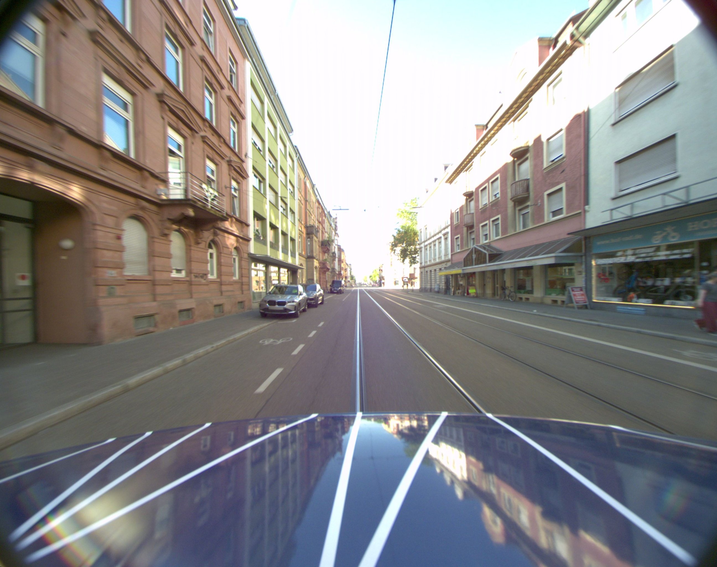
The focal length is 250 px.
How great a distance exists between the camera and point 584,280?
40.3ft

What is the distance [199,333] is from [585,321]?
14.5 metres

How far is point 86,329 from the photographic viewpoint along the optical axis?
21.0 feet

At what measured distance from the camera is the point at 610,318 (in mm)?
10121

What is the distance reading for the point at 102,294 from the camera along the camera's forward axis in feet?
21.9

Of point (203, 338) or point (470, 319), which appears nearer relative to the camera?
point (203, 338)

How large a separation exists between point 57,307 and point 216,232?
553cm

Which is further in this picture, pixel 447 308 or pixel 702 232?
pixel 447 308

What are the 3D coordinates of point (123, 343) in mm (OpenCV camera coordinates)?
(-6630, 1616, 7071)

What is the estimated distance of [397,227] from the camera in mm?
52581

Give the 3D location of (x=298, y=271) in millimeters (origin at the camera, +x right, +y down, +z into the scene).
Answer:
(-6793, -1656, 28053)

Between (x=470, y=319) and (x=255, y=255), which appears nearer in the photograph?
(x=470, y=319)

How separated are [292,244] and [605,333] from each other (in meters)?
24.9

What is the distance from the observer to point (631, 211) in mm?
10249

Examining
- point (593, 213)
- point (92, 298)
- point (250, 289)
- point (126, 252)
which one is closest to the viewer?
point (92, 298)

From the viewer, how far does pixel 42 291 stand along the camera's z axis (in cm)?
650

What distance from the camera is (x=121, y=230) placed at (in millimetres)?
7483

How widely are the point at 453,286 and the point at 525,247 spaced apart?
13552 mm

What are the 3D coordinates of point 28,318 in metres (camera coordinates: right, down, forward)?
(-8.59, 0.84, 6.53)

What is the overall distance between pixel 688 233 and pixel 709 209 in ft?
4.35

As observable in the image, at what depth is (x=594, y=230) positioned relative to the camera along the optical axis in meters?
10.8

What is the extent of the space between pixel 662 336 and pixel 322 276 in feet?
133

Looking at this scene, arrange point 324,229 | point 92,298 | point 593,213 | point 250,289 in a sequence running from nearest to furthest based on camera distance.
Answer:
point 92,298, point 593,213, point 250,289, point 324,229
